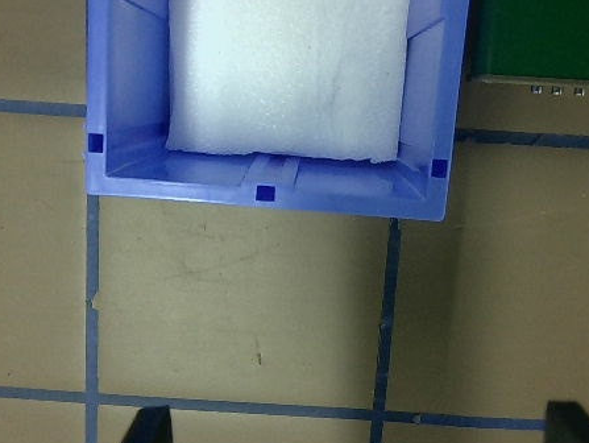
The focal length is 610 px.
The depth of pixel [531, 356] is 20 inches.
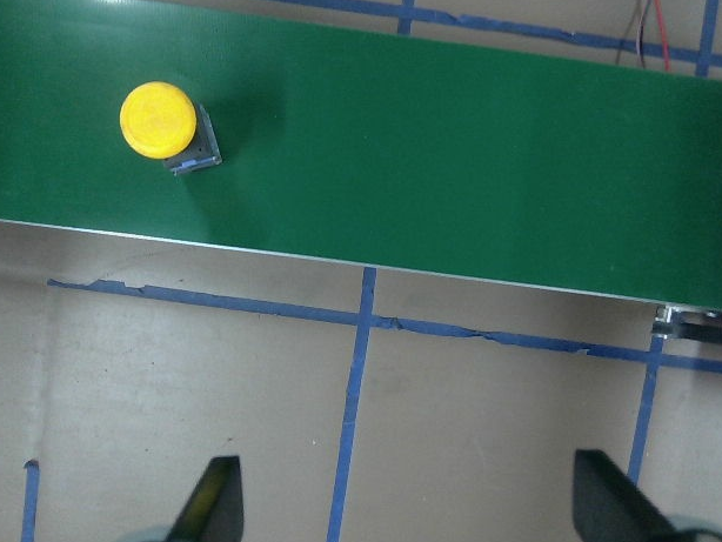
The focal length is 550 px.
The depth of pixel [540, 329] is 17 inches.
